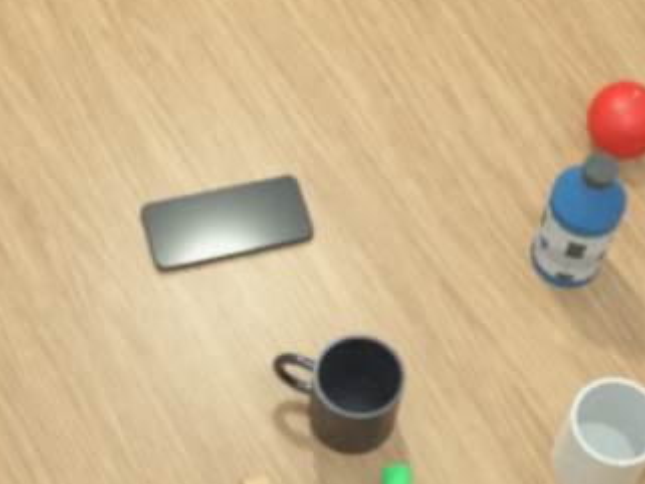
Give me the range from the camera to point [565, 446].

1.32 meters

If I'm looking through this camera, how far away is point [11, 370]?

1.38 meters

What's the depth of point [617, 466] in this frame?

1.28 meters

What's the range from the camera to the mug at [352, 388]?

1.39 meters

